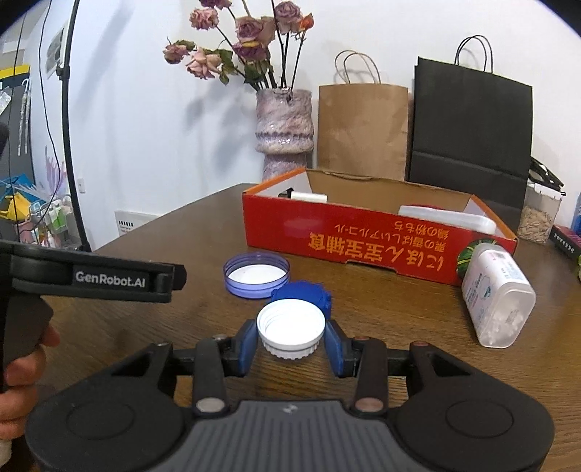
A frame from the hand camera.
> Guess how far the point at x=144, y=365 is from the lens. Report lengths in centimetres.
Roughly 7.5 cm.
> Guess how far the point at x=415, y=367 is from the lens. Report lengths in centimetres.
Roughly 7.6 cm.
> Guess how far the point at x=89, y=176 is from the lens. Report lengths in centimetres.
Roughly 105.7 cm.
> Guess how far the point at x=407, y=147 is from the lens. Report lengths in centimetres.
Roughly 48.0 cm.
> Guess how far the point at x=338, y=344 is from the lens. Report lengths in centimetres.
Roughly 10.6 cm.
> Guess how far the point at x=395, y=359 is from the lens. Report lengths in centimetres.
Roughly 8.9 cm.
